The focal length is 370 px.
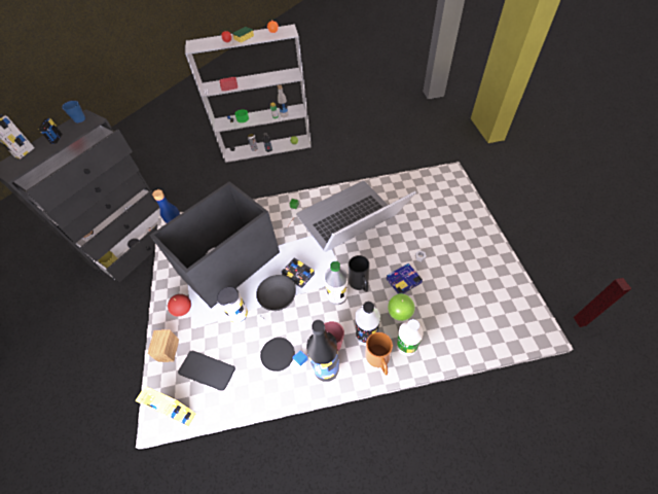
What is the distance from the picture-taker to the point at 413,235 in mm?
1332

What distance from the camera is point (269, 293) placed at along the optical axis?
3.998 feet

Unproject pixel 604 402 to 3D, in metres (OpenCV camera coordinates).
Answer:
(1.296, 0.734, 1.750)

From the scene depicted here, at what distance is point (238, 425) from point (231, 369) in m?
0.149

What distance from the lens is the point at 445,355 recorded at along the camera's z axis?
1.073m

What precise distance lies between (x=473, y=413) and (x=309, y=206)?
1251 millimetres

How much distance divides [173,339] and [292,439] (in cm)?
93.1

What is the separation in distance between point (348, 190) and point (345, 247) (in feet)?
0.870

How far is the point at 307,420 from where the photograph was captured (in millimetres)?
1777

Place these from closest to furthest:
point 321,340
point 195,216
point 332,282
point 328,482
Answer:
point 321,340, point 332,282, point 195,216, point 328,482

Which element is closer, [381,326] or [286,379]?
[286,379]

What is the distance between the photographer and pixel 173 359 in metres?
1.102

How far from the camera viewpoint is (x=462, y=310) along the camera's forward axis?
1.152m

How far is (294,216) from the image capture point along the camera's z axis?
1.415 meters

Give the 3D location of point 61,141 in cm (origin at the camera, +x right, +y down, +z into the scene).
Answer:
(-133.4, -52.5, 184.9)

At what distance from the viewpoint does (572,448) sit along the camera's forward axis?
64.97 inches

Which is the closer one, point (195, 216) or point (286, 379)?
point (286, 379)

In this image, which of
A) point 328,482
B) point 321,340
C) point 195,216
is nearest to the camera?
point 321,340

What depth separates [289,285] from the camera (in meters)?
1.219

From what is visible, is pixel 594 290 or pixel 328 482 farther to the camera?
pixel 594 290

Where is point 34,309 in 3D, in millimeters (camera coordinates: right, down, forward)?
(-1761, 372, 2221)

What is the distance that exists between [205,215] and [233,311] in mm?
340

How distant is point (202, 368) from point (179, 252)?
0.387 meters
